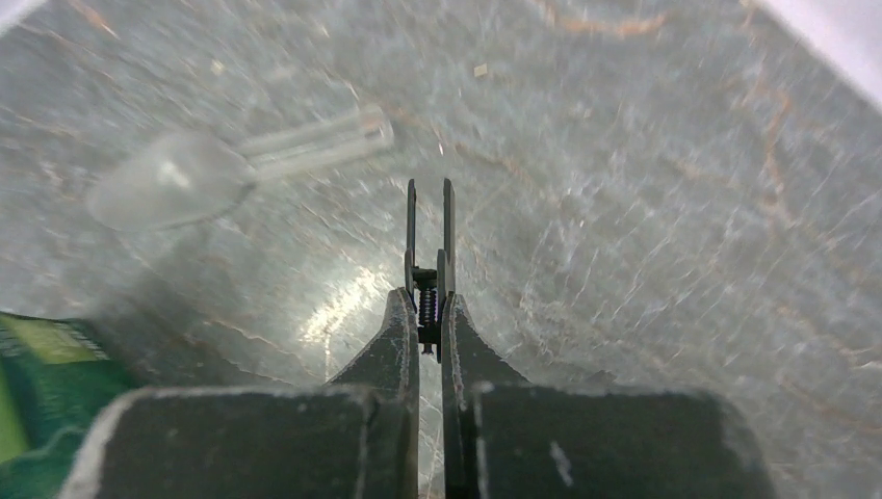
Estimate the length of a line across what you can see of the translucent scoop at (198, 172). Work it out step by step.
Real size ≈ 23.3 cm
Opposite edges: (88, 197), (391, 131)
Size in pixels = √((391 - 88)² + (197 - 131)²) = 310 px
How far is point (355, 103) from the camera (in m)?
0.33
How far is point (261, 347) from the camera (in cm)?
30.6
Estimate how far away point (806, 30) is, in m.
0.31
